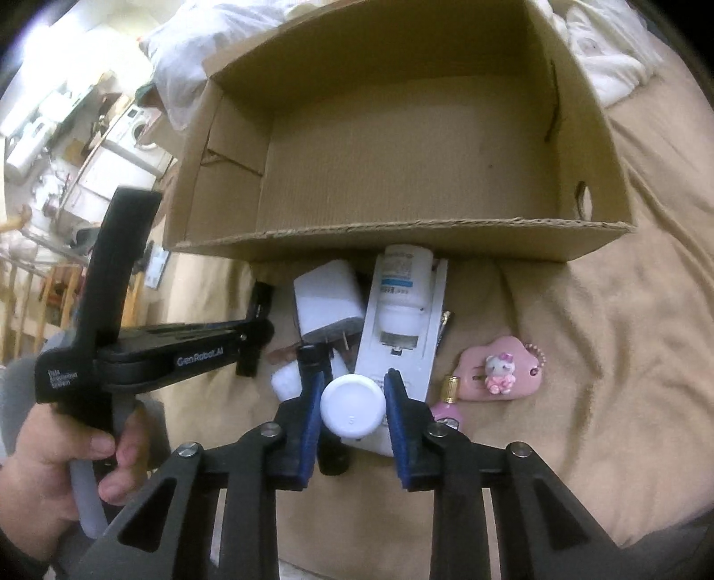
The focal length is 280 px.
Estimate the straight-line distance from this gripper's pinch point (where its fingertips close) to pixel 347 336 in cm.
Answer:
4.6

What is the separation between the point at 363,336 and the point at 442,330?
0.158ft

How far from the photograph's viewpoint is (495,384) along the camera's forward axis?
0.421ft

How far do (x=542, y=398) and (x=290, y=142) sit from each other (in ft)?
1.021

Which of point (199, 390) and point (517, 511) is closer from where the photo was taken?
point (517, 511)

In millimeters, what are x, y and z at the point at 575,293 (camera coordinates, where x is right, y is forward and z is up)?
(135, 130, 10)

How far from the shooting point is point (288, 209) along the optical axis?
240 mm

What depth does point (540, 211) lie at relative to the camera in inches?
5.80

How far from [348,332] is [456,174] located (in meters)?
0.137

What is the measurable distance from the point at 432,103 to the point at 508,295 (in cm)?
17.3

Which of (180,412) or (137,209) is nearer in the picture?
(137,209)

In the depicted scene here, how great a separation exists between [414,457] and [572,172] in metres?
0.167

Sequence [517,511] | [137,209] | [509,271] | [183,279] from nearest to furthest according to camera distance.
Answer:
[517,511], [137,209], [509,271], [183,279]

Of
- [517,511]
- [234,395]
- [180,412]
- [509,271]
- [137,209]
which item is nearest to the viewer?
[517,511]

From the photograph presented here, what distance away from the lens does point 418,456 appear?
6.8cm

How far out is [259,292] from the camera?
22.4cm

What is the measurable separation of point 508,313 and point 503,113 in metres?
0.162

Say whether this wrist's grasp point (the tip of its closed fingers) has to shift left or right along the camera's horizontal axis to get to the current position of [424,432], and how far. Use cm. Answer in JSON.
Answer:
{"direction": "right", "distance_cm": 1.9}

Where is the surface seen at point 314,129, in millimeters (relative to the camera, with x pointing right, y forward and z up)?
(-42, 232, 183)

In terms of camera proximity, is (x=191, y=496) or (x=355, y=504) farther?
(x=355, y=504)

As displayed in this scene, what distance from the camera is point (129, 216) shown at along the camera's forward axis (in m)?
0.099

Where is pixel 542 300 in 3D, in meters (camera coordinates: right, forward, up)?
(0.113, 0.139, 0.006)

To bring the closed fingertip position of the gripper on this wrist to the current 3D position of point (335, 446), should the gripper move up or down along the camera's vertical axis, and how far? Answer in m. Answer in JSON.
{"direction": "down", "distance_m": 0.047}

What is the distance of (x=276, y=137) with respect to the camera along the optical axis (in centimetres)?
25.3

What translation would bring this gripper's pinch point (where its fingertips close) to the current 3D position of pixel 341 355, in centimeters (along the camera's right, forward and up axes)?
(-1.0, 4.0, 0.8)

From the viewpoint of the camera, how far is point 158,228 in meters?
1.520

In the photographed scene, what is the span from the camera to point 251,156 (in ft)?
0.773
